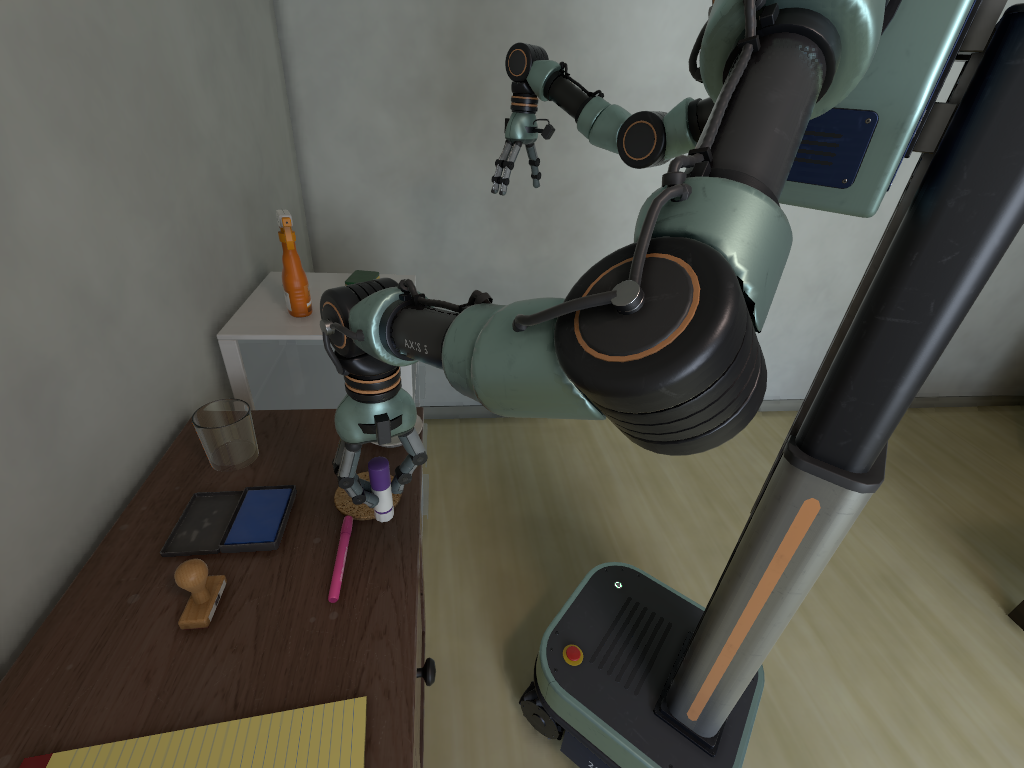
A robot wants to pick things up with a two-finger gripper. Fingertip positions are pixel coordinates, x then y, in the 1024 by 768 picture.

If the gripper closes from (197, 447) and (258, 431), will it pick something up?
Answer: Yes

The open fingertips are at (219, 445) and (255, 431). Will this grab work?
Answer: No

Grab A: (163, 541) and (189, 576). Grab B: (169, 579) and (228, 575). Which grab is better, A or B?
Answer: B

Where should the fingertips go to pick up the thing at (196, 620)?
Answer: [[159, 587], [230, 581]]

